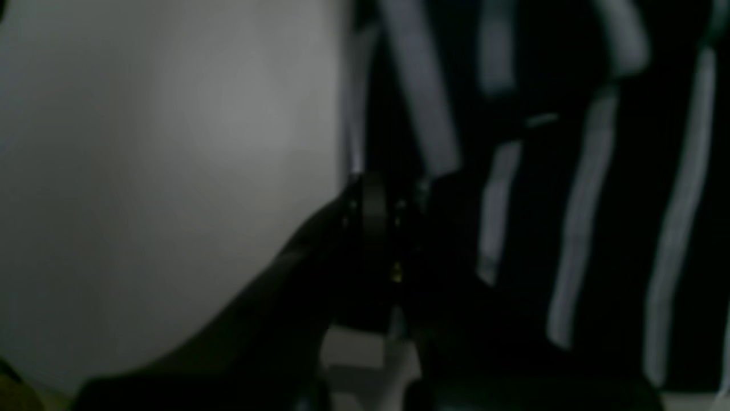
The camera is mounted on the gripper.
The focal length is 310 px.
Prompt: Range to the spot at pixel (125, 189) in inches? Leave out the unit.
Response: 6.9

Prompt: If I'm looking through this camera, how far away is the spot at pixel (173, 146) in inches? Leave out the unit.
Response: 6.1

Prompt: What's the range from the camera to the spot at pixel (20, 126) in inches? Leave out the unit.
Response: 8.2

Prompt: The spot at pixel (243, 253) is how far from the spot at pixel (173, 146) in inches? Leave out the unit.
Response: 2.6

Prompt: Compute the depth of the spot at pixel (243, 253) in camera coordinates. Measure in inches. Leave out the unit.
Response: 5.8

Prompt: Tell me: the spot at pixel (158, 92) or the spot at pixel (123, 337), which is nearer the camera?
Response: spot at pixel (158, 92)

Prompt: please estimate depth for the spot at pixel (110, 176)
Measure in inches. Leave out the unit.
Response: 7.0

